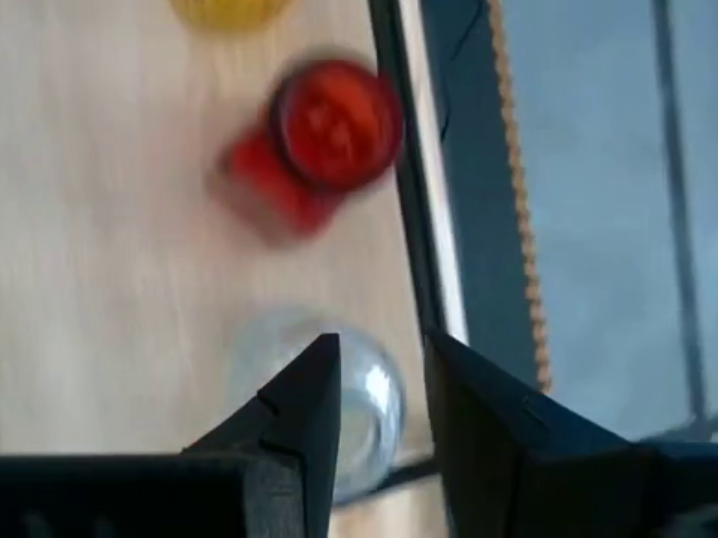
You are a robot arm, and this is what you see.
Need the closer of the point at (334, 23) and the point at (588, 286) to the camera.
the point at (334, 23)
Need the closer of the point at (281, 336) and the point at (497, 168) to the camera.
the point at (281, 336)
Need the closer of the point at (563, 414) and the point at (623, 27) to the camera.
the point at (563, 414)
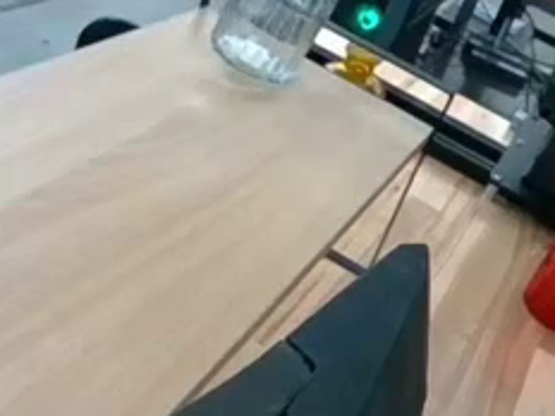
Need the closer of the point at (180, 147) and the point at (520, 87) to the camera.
the point at (180, 147)
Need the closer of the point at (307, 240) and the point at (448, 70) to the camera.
the point at (307, 240)
